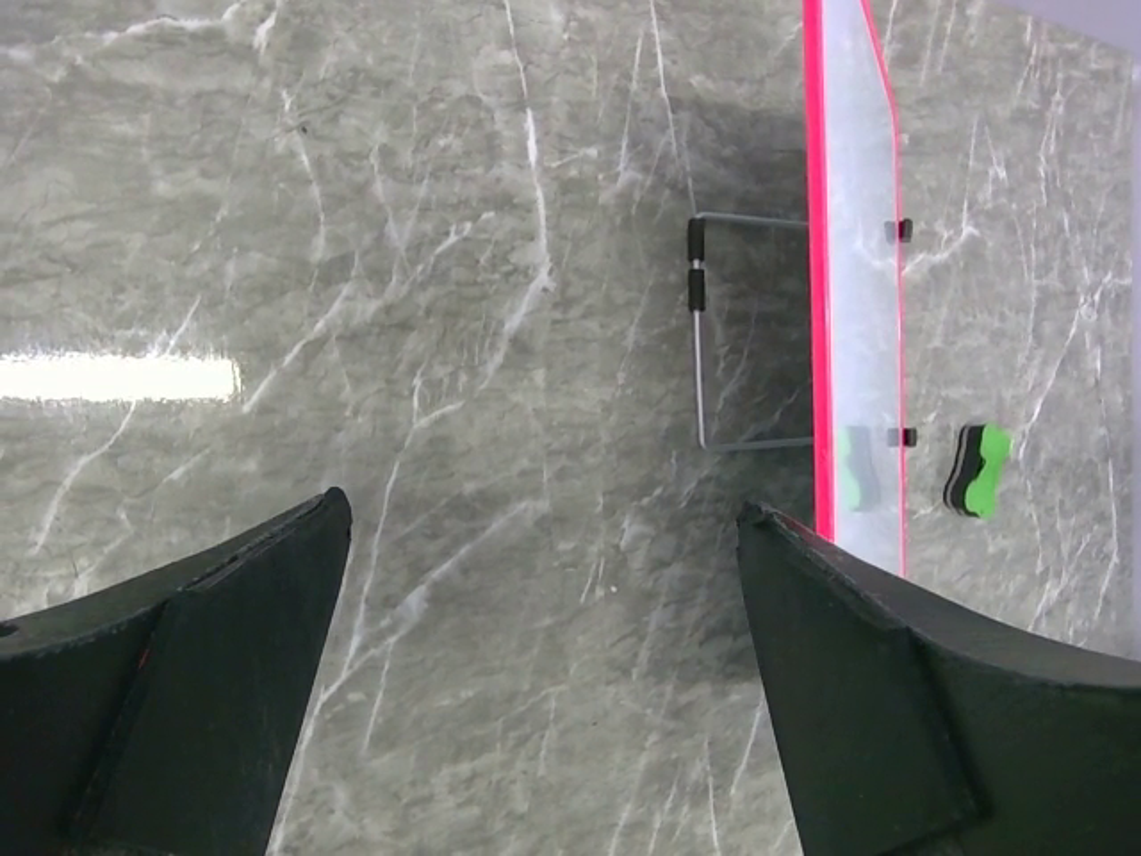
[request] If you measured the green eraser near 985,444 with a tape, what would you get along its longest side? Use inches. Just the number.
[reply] 2.9
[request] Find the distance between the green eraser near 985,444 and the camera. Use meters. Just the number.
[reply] 0.548
